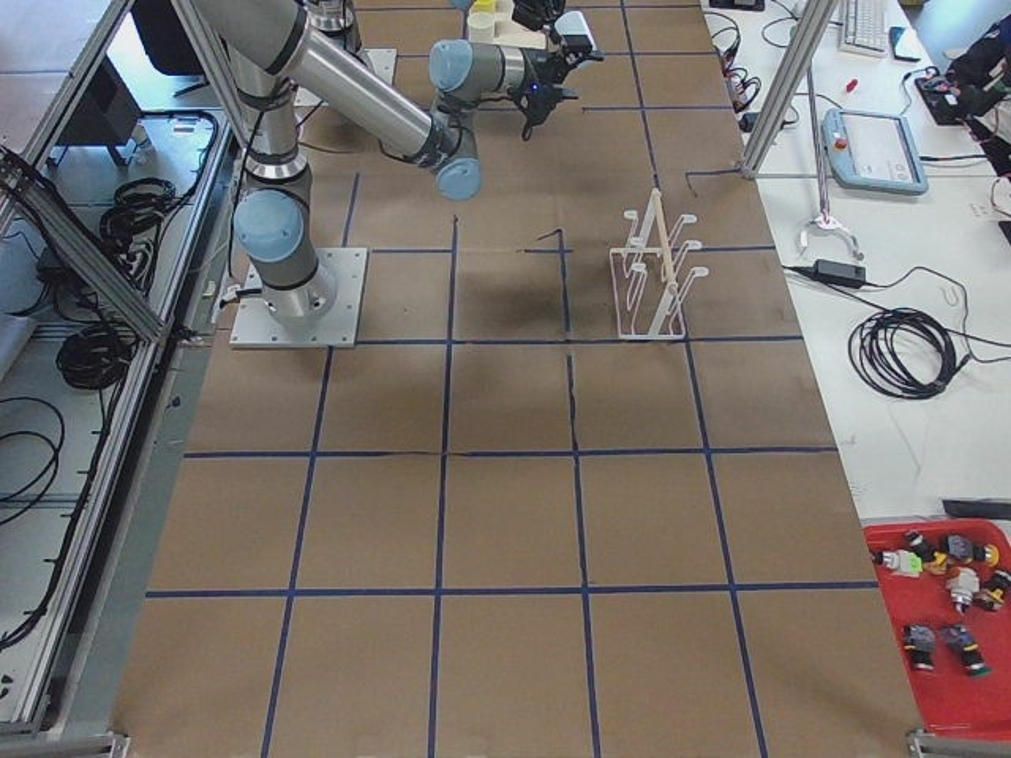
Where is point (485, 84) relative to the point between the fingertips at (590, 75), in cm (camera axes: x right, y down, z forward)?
-19.5, 8.3, -13.1
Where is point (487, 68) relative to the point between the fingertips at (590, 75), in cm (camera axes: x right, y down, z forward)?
-19.2, 6.6, -15.1
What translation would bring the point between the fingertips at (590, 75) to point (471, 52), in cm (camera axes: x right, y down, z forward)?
-21.7, 5.1, -17.1
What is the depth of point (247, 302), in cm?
121.7
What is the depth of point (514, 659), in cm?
89.4
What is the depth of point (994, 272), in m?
1.351
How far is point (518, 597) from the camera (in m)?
0.939
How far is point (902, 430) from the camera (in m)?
1.155
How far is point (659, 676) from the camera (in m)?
0.879
